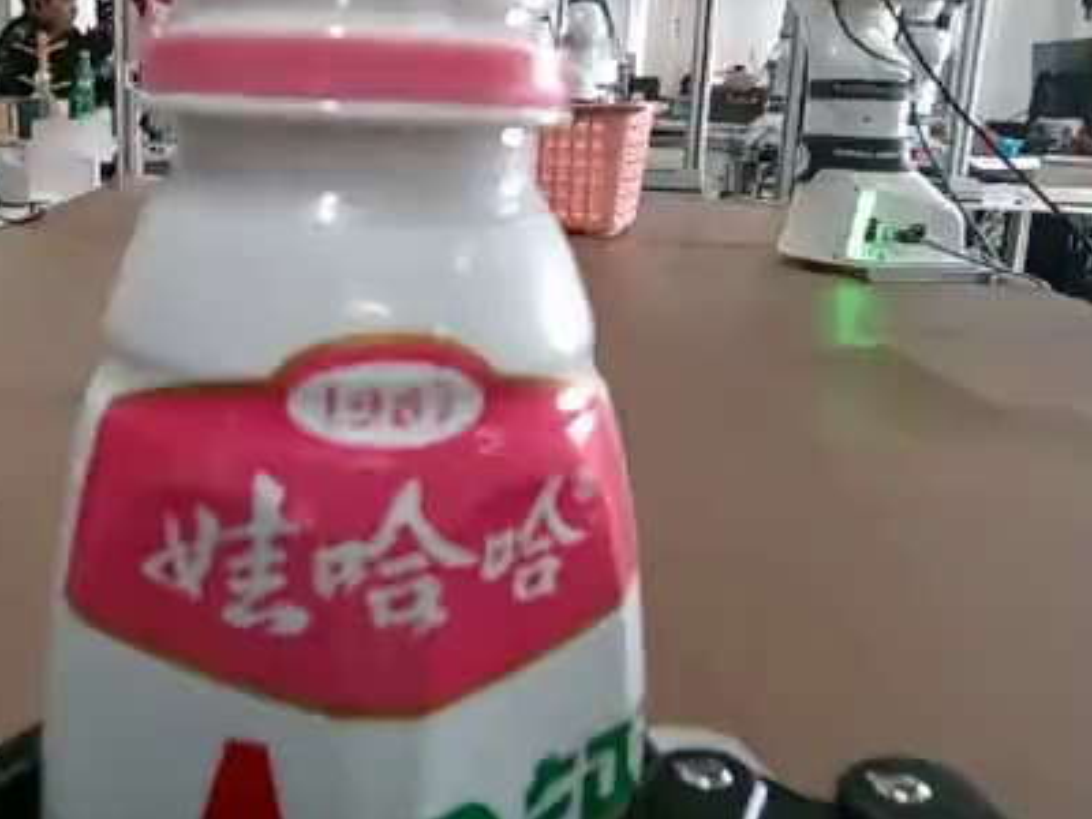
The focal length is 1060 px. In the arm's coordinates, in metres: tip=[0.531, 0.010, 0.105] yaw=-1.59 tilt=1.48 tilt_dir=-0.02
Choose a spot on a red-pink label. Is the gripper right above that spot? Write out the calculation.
Red-pink label: at (367, 530)
Spot straight below the gripper: below the image
Offset right in the image ~ 0.004 m
Offset up in the image ~ -0.064 m, ignoring height (the point only appears above the landing spot because of the viewpoint)
Image right, in the arm's axes = (cos(yaw), sin(yaw)) = (cos(-1.59), sin(-1.59)) = (-0.019, -1.000)
Image up, in the arm's axes = (-sin(yaw), cos(yaw)) = (1.000, -0.019)
Move = offset right * image right + offset up * image up = 0.004 * (-0.019, -1.000) + (-0.064) * (1.000, -0.019) = (-0.064, -0.003) m
Goal = tip + move = (0.531, 0.010) + (-0.064, -0.003) = (0.467, 0.007) m
Length of the move = sqrt((-0.064)**2 + (-0.003)**2) = 0.064 m
Lined up (within 0.02 m)? 0.064 >= 0.02, so no
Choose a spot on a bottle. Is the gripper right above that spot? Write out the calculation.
Bottle: at (348, 689)
Spot straight below the gripper: below the image
Offset right in the image ~ 0.003 m
Offset up in the image ~ -0.066 m, ignoring height (the point only appears above the landing spot because of the viewpoint)
Image right, in the arm's axes = (cos(yaw), sin(yaw)) = (cos(-1.59), sin(-1.59)) = (-0.019, -1.000)
Image up, in the arm's axes = (-sin(yaw), cos(yaw)) = (1.000, -0.019)
Move = offset right * image right + offset up * image up = 0.003 * (-0.019, -1.000) + (-0.066) * (1.000, -0.019) = (-0.066, -0.002) m
Goal = tip + move = (0.531, 0.010) + (-0.066, -0.002) = (0.465, 0.008) m
Length of the move = sqrt((-0.066)**2 + (-0.002)**2) = 0.066 m
Lined up (within 0.02 m)? 0.066 >= 0.02, so no
